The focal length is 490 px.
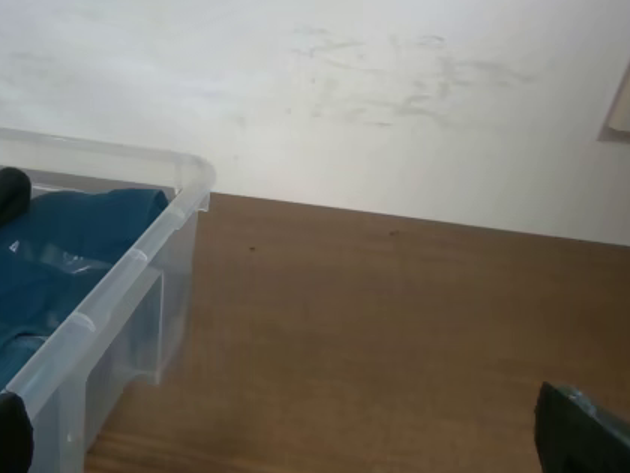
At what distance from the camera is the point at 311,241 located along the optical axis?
1.818 ft

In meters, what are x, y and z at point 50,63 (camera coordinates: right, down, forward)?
(-0.321, -0.210, 0.560)

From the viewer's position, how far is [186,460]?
28.0cm

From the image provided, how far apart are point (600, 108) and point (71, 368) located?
2.059 feet

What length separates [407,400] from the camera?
35.7 cm

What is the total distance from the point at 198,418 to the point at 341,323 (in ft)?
0.517

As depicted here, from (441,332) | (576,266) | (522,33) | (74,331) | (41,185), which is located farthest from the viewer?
(576,266)

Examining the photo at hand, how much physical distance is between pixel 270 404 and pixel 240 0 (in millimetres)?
429

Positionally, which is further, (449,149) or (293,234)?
(449,149)

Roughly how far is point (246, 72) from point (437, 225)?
30.3 centimetres

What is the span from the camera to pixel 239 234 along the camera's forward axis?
0.540 m

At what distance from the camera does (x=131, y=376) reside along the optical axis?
0.323 metres

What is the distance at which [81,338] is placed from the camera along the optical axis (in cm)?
16.9

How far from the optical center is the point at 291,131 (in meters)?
0.600

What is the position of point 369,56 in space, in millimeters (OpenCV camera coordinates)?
(60, -204, 562)

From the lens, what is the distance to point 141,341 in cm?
31.3

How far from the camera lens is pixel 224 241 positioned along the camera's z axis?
52.5 centimetres

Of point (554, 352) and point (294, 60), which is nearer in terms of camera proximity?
point (554, 352)

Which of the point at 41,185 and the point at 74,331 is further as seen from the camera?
the point at 41,185

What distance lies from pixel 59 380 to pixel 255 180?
1.616ft

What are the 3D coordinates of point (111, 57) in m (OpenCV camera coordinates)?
(-0.242, -0.213, 0.558)

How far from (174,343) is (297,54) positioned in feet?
1.189

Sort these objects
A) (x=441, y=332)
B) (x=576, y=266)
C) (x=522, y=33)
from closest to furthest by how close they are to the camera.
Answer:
(x=441, y=332) < (x=522, y=33) < (x=576, y=266)
